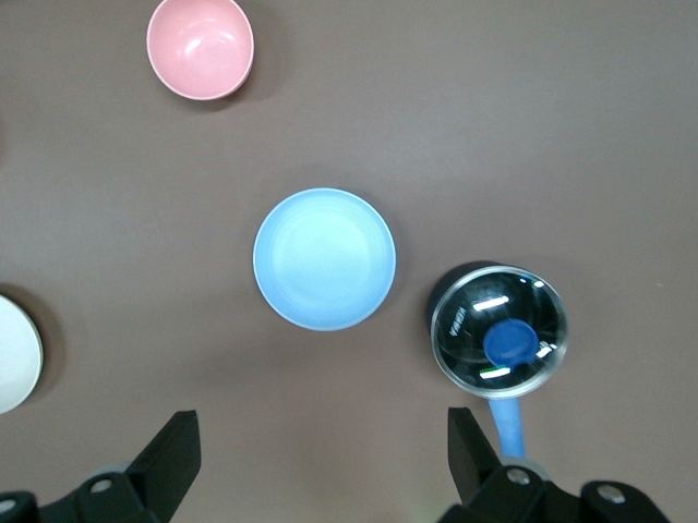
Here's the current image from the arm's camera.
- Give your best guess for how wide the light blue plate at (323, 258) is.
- 19.8cm.
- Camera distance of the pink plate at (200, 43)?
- 57.3cm.
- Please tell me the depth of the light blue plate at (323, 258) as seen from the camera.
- 60.8cm.
